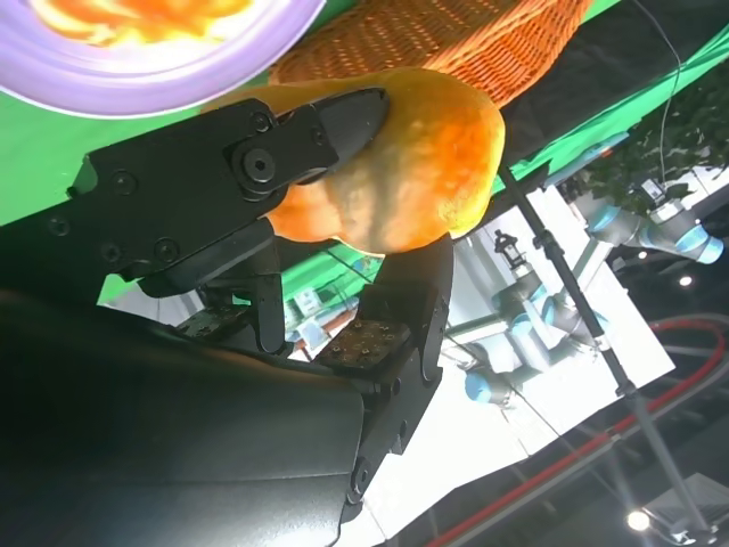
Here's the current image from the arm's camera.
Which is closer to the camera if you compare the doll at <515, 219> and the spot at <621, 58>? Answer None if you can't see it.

None

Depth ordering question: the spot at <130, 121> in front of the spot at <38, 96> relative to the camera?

No.

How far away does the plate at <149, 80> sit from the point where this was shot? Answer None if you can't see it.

Roughly 27 centimeters.

